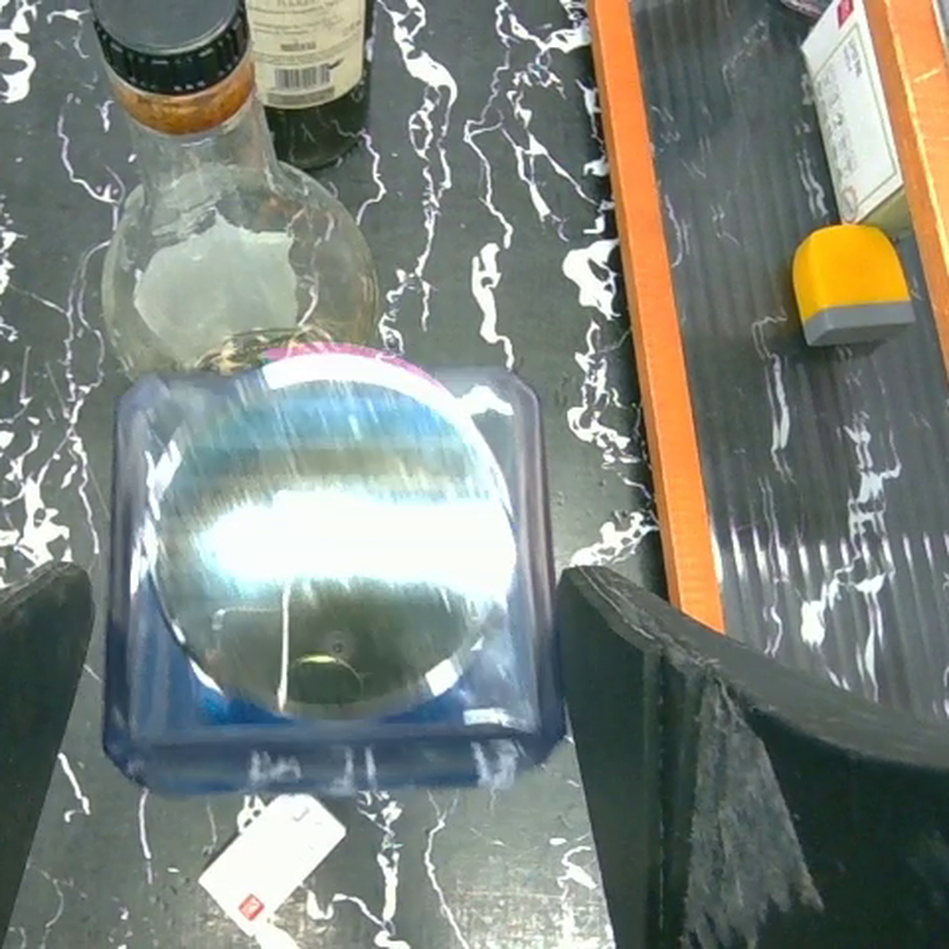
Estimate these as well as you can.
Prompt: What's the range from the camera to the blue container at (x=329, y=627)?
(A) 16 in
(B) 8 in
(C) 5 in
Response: C

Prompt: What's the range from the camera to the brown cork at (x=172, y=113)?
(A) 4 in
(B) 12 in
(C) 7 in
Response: C

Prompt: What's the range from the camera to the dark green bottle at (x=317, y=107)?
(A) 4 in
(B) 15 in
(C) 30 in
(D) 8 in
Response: B

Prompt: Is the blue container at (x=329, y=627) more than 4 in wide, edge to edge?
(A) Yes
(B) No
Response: B

